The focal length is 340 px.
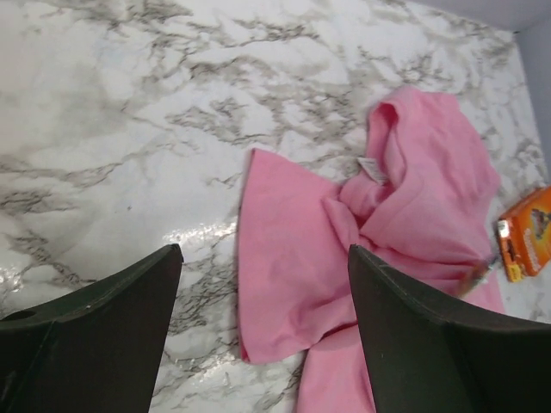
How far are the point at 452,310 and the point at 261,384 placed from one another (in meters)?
0.23

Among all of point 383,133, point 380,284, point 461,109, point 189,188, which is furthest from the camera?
point 461,109

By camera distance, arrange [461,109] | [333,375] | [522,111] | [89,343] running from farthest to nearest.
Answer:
[522,111] > [461,109] > [333,375] > [89,343]

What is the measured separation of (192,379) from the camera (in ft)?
0.81

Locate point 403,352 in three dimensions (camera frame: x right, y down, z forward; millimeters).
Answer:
(32, 37, 86)

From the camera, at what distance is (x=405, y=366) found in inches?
3.35

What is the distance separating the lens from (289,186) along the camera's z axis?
0.31 meters

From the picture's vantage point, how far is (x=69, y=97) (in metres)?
0.23

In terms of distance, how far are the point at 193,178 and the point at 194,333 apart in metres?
0.12

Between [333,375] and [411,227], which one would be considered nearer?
[411,227]

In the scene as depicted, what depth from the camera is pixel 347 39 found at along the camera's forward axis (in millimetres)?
387

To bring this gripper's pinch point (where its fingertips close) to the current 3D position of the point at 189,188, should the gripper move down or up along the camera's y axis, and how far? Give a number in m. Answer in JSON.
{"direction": "up", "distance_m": 0.036}

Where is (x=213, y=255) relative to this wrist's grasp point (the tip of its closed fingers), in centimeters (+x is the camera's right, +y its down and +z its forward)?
(-4.5, 1.7, 11.8)

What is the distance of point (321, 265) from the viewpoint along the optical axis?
0.32 m

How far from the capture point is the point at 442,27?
0.51 meters

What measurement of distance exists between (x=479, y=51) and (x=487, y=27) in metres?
0.07

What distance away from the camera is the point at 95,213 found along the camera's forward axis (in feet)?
0.75

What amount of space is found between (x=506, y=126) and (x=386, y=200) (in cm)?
42.6

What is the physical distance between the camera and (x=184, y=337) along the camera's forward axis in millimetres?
247

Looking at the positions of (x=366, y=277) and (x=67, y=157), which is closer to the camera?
(x=366, y=277)

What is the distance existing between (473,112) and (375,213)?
0.35 meters

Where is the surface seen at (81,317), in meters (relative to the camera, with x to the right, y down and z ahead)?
(-0.044, 0.024, 0.075)

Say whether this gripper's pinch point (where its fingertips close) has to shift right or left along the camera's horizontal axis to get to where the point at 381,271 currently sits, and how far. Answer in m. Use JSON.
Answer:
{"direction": "right", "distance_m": 0.041}

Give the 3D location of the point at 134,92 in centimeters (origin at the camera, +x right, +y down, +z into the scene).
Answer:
(-10.8, -8.9, 25.2)

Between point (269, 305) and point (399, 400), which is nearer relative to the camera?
point (399, 400)

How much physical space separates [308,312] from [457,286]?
0.404 ft

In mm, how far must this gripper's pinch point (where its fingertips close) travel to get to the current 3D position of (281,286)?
153
